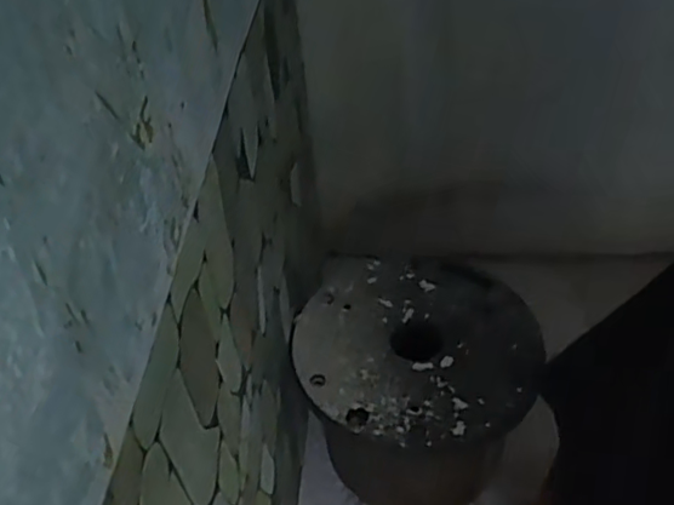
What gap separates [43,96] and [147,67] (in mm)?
194

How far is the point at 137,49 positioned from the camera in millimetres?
632

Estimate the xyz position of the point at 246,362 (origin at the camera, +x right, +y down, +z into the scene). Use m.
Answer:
(-0.131, 0.160, 1.079)

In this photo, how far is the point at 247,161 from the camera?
3.676 feet

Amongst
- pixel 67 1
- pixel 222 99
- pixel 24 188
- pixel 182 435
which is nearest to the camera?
pixel 24 188

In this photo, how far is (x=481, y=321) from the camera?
4.973 ft

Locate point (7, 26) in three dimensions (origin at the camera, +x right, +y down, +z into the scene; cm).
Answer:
(-19.0, -13.1, 43.0)

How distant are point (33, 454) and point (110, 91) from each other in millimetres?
275

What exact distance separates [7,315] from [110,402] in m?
0.178

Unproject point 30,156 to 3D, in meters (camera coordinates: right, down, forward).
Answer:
(-0.189, -0.059, 0.460)

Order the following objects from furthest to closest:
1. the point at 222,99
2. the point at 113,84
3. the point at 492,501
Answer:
the point at 492,501 → the point at 222,99 → the point at 113,84

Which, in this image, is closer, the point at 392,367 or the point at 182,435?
the point at 182,435

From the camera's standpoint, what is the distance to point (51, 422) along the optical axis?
493 mm

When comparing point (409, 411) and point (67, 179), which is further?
point (409, 411)

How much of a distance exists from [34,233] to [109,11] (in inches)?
8.24

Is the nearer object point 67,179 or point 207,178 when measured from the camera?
point 67,179

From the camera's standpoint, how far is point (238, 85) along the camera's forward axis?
1016 millimetres

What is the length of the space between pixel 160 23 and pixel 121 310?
0.269 metres

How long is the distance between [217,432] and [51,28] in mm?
573

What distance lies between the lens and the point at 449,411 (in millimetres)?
1357

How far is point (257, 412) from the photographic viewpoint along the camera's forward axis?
3.814 ft

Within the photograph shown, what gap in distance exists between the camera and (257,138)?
1.167m

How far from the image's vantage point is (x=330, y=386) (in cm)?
142.3
